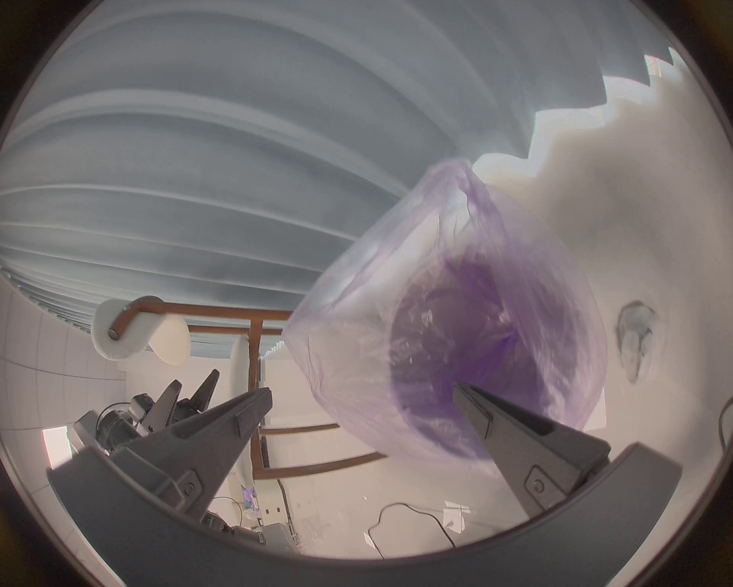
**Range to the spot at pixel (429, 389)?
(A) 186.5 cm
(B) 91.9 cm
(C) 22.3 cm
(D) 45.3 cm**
C

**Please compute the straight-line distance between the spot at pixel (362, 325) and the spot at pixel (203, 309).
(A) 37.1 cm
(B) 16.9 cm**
A

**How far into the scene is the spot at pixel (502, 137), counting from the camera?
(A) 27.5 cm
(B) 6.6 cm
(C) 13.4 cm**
A

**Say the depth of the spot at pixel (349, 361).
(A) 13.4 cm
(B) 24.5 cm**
B

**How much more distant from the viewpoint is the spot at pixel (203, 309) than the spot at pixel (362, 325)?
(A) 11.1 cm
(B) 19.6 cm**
A

